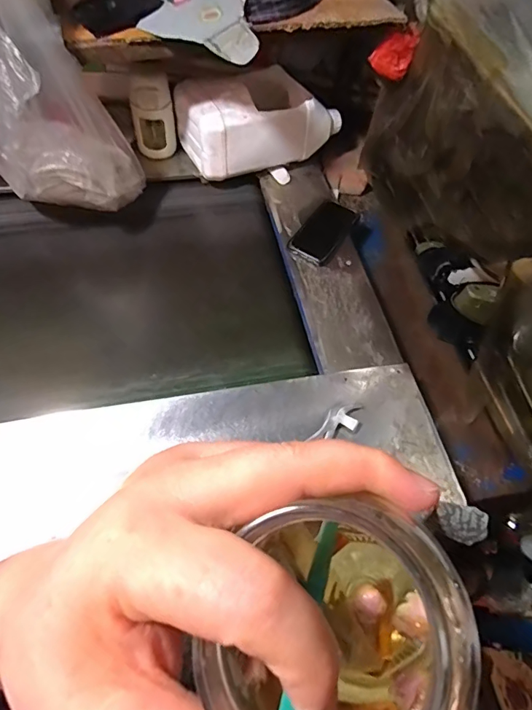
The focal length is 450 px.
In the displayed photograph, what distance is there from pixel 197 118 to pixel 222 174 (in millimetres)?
102

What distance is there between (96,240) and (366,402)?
55.2 cm

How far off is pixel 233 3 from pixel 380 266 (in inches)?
18.44

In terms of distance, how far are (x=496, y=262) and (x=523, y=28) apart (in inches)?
15.23

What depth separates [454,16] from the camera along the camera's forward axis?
61.9 cm

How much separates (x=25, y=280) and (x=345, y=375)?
57.4 cm

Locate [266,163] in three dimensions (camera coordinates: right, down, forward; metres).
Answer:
(0.001, -0.376, 0.882)

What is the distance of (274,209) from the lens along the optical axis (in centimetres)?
86.0

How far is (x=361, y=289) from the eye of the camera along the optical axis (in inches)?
30.11

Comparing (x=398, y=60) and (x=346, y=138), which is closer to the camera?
(x=398, y=60)

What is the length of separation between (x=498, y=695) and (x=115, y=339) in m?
1.021

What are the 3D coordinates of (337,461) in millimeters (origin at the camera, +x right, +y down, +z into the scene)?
(22, 33, 139)

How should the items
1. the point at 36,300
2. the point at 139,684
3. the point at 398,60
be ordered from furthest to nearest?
the point at 36,300 > the point at 398,60 > the point at 139,684

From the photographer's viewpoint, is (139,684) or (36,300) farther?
(36,300)

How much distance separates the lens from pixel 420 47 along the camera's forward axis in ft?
2.277

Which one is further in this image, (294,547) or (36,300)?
(36,300)

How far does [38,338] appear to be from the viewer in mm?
758

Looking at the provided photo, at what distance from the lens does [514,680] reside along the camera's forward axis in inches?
33.07

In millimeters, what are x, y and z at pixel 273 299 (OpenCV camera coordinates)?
(13, -94, 756)

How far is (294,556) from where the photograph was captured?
18.1 cm

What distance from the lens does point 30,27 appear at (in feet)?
2.067

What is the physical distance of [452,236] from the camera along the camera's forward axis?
2.799 ft

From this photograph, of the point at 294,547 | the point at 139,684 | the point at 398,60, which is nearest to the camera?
the point at 139,684
